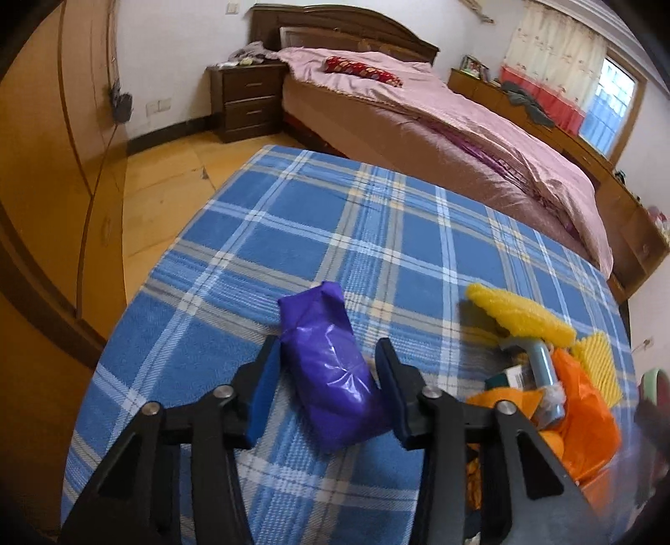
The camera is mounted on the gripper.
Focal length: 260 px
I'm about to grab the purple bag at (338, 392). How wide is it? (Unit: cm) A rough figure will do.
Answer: Probably around 3 centimetres.
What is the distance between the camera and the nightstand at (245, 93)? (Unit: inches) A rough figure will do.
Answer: The camera is 46 inches from the nightstand at (245, 93).
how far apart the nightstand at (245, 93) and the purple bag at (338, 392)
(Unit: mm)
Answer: roughly 1648 millimetres
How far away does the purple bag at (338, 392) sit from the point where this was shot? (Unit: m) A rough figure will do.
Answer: 0.10 metres.
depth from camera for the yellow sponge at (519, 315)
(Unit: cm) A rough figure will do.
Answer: 11 centimetres.
